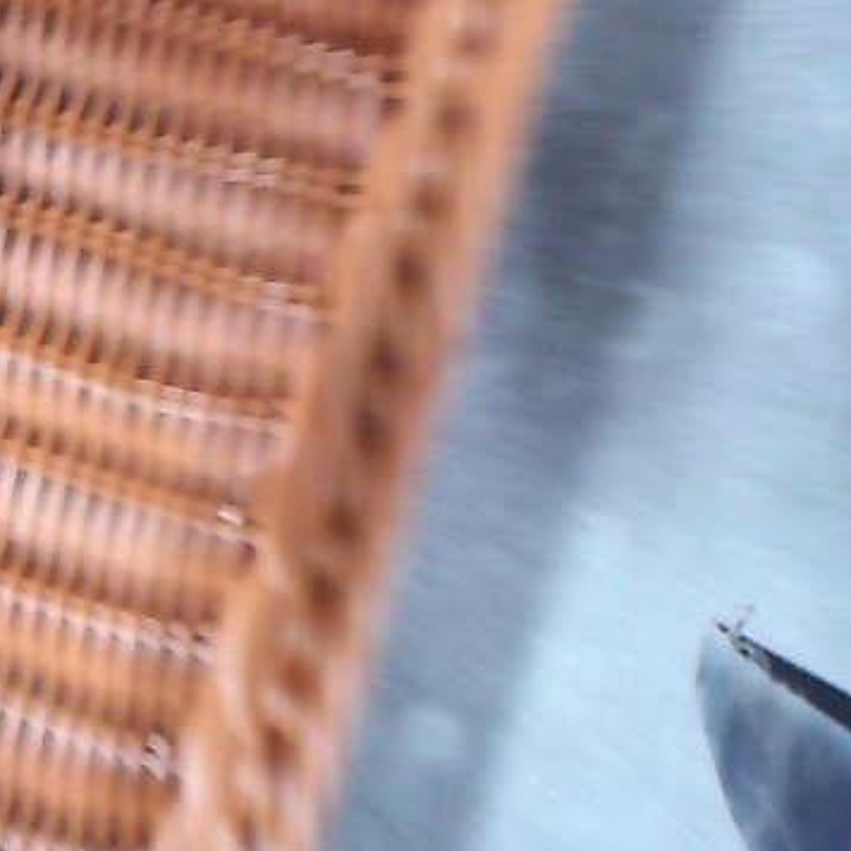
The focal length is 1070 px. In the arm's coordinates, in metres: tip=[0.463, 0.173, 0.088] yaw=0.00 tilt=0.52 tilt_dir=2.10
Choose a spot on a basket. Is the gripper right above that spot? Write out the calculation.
Basket: pixel (32, 211)
Spot straight below the gripper: (376, 633)
Error right in the image ≈ -0.080 m
Error up in the image ≈ 0.074 m
Image right, in the arm's axes = (cos(yaw), sin(yaw)) = (cos(0.00), sin(0.00)) = (1.000, 0.000)
Image up, in the arm's axes = (-sin(yaw), cos(yaw)) = (0.000, 1.000)
Move = error right * image right + error up * image up = -0.080 * (1.000, 0.000) + 0.074 * (0.000, 1.000) = (-0.080, 0.074) m
New position = tip + move = (0.463, 0.173) + (-0.080, 0.074) = (0.383, 0.247) m
Length of the move = sqrt((-0.080)^2 + 0.074^2) = 0.109 m
Lined up (within 0.02 m)? 0.109 >= 0.02, so no
